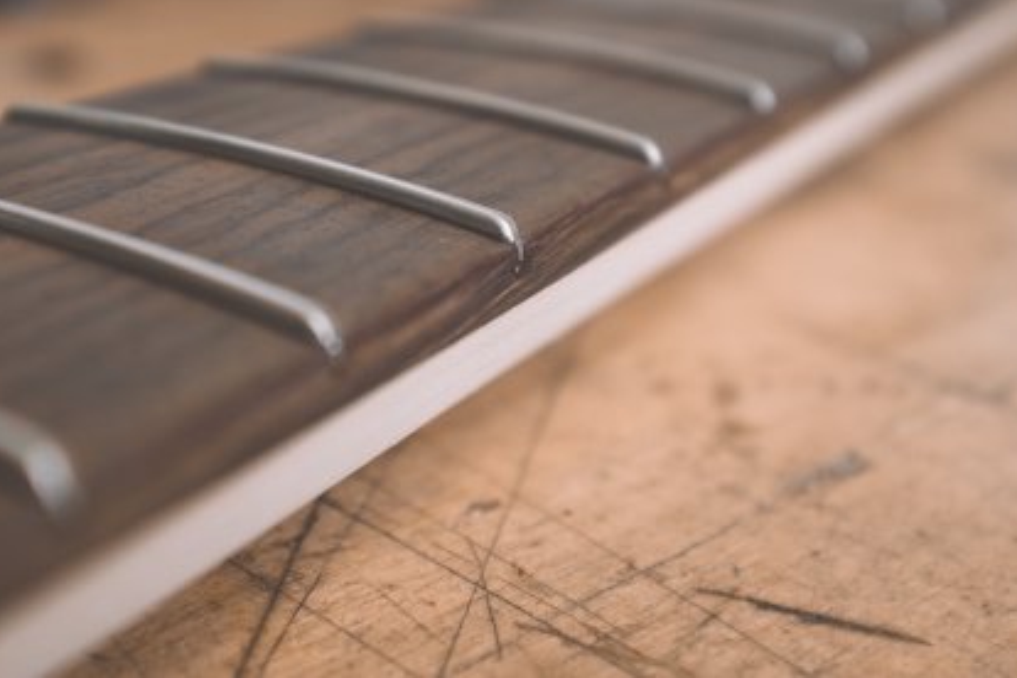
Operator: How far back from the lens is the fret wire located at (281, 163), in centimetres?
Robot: Around 18.2 centimetres
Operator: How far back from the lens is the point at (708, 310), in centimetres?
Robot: Around 21.5 centimetres
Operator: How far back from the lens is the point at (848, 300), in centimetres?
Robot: Around 21.8 centimetres
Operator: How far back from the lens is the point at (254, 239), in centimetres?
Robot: Around 16.6 centimetres
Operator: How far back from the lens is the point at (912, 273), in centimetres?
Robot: Around 22.6 centimetres
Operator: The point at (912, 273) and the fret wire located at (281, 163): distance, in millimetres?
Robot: Around 81 millimetres
